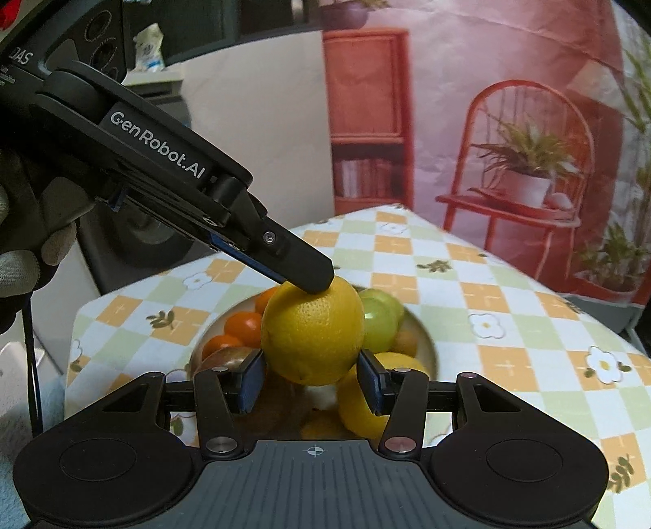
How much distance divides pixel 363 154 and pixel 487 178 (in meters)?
0.329

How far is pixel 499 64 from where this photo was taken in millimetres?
471

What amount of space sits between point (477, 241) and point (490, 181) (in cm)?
17.7

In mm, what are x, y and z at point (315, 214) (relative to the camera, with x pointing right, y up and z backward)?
(16, 270, -1151)

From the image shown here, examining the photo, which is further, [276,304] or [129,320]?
[129,320]

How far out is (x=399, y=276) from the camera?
35.9 cm

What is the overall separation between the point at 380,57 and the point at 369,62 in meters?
0.030

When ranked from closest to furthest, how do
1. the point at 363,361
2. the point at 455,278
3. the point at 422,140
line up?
the point at 363,361 < the point at 455,278 < the point at 422,140

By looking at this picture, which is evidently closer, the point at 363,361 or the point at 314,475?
the point at 314,475

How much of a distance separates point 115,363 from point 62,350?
770 millimetres

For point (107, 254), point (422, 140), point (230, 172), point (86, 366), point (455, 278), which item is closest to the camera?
point (230, 172)

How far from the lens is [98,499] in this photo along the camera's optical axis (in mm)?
33

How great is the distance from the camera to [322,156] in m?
1.023

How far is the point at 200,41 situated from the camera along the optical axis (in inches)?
38.43

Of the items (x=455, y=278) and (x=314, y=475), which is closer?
(x=314, y=475)

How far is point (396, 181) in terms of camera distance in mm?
724

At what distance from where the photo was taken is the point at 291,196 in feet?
3.774

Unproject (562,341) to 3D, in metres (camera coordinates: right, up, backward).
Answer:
(0.269, -0.061, -0.238)

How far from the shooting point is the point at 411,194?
730 millimetres

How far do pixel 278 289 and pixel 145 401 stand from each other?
8.4cm

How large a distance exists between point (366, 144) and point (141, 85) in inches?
33.64

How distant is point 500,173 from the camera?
0.627 meters

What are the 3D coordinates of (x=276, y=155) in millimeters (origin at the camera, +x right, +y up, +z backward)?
(-132, 488, -1074)
